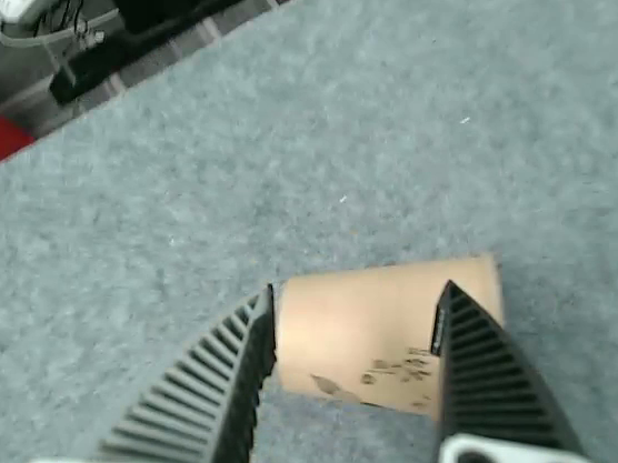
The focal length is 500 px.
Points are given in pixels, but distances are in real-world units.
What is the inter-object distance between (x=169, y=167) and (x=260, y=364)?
0.618 ft

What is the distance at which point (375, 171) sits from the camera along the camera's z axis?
269mm

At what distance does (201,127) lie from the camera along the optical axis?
283mm

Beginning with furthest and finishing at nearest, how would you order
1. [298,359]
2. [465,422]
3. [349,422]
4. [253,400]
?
[349,422]
[298,359]
[253,400]
[465,422]

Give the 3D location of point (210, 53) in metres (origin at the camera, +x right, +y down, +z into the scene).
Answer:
(-0.057, -0.103, 0.298)

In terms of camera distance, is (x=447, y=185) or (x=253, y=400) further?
(x=447, y=185)

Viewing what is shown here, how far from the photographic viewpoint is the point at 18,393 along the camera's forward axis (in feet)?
0.817

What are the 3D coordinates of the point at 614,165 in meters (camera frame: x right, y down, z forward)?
(0.161, -0.035, 0.262)

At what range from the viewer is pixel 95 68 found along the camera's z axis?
110.4cm

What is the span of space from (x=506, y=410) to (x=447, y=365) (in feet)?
0.052

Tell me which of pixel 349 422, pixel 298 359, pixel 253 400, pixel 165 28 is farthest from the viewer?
pixel 165 28

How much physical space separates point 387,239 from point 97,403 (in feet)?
0.539

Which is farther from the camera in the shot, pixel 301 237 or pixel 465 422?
pixel 301 237

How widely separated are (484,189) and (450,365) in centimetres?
18.2

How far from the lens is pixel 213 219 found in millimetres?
269

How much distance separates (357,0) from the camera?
299 millimetres

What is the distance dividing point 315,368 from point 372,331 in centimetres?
2.8

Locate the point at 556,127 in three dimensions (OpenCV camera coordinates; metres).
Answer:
(0.133, -0.056, 0.269)

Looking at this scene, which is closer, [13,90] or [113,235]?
[113,235]

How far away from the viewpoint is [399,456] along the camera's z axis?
0.757 feet

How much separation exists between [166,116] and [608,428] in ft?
0.908

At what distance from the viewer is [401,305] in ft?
0.602

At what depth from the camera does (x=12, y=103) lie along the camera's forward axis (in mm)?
1144
